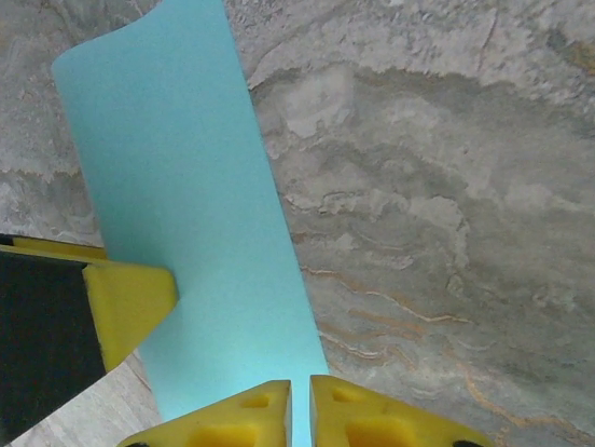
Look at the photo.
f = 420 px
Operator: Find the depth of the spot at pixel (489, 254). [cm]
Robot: 9.1 centimeters
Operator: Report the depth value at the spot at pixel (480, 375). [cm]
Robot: 9.8 centimeters
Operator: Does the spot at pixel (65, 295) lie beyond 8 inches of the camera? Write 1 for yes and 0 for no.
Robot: 0
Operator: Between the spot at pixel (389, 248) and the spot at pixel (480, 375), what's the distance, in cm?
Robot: 3.7 centimeters
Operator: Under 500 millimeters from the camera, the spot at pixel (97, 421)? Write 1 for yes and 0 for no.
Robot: 1
